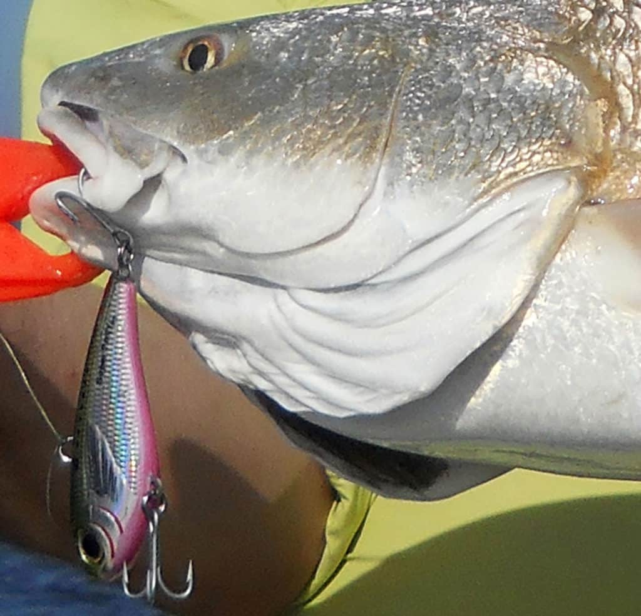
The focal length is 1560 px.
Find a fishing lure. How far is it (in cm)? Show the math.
Location: (116, 436)
Edges: (84, 173), (126, 593)
Size in the image = sqrt((126 - 84)^2 + (593 - 173)^2) = 422 px
True size ≈ 10.3 cm
Depth = focal length * true size / size in the image = 1560 * 10.3 / 422 = 38.1 cm
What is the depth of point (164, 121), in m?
0.340
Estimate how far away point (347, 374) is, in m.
0.346
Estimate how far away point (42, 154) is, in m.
0.358
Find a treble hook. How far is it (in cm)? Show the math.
Location: (153, 564)
Edges: (152, 478), (152, 604)
Size in the image = 604 - 478 = 126 px
True size ≈ 3.1 cm
Depth = focal length * true size / size in the image = 1560 * 3.1 / 126 = 38.4 cm
